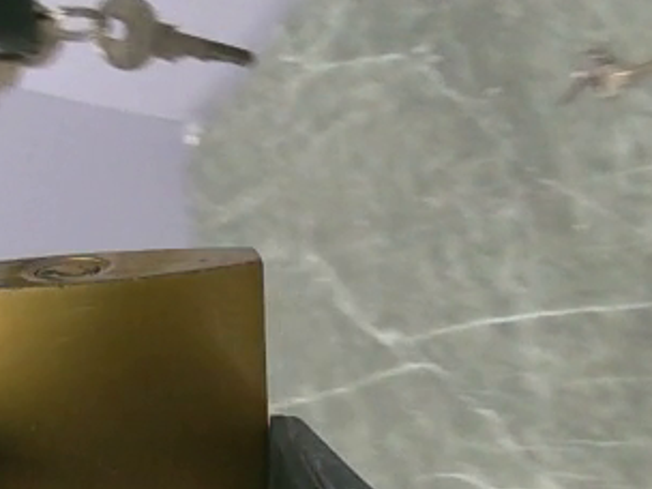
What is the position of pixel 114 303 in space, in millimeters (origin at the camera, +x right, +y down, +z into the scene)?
(-29, 8, 125)

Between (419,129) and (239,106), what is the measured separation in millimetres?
308

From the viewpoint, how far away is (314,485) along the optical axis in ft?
0.36

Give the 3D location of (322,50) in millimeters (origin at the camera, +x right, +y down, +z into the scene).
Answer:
(-7, -171, 856)

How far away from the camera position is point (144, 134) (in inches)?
41.84

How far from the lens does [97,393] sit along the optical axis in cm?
12.6

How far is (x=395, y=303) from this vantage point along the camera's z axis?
0.71 m

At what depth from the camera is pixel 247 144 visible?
3.122ft

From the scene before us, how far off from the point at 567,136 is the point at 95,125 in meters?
0.59

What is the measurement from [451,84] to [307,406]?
0.28 m

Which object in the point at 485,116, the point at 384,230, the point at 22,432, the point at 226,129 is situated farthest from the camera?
the point at 226,129

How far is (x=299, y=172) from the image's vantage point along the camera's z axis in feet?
2.81

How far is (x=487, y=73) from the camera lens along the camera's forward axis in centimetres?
66.7

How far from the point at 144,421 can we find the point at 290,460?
0.02 meters

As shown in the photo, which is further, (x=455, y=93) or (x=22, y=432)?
(x=455, y=93)

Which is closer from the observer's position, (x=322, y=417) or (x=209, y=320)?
(x=209, y=320)

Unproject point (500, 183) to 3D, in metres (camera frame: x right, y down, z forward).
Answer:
(0.109, -0.038, 0.638)

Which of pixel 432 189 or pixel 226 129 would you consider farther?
pixel 226 129

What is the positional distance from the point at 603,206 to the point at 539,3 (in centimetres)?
15.1

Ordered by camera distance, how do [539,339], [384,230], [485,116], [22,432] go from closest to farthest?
[22,432] → [539,339] → [485,116] → [384,230]

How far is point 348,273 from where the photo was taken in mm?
765

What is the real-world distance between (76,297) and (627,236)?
1.537ft

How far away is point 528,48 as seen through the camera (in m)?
0.64
